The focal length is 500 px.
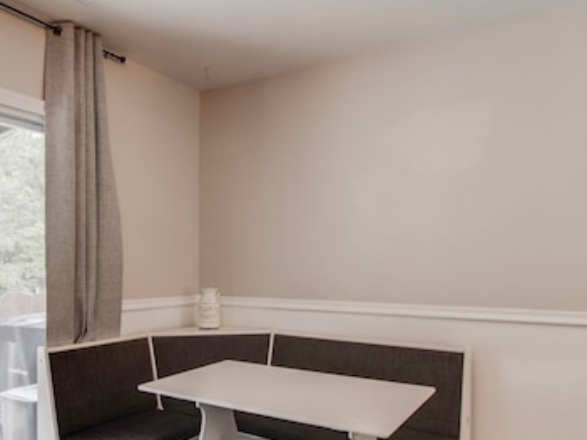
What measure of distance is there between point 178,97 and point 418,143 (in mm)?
1586

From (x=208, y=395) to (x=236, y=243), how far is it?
158cm

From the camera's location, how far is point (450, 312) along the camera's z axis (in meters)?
2.66

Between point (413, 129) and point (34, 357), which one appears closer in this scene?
point (34, 357)

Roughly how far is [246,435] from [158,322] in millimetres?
1009

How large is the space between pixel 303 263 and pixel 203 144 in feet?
3.75

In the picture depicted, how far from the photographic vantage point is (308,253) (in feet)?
10.1

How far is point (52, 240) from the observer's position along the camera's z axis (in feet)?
7.63

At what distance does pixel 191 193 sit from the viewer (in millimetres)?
3433

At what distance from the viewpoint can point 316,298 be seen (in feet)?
9.94

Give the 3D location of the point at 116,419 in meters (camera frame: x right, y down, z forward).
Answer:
(-0.91, 1.02, 2.36)

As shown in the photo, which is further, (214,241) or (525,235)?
(214,241)

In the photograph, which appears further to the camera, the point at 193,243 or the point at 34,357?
the point at 193,243

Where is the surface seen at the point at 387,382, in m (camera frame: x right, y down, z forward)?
(0.43, 0.76, 2.33)

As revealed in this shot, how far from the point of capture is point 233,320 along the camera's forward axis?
329 centimetres

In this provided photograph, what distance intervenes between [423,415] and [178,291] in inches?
66.5

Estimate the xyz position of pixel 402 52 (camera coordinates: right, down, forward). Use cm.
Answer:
(57, -90, 292)

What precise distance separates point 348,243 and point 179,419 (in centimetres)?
137

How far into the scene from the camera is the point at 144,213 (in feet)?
9.92

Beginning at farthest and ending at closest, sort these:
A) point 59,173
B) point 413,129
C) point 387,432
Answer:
point 413,129, point 59,173, point 387,432

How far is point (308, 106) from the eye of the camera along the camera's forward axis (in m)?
3.14

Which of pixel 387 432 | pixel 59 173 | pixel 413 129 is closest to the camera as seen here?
pixel 387 432

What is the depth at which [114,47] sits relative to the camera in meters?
2.79
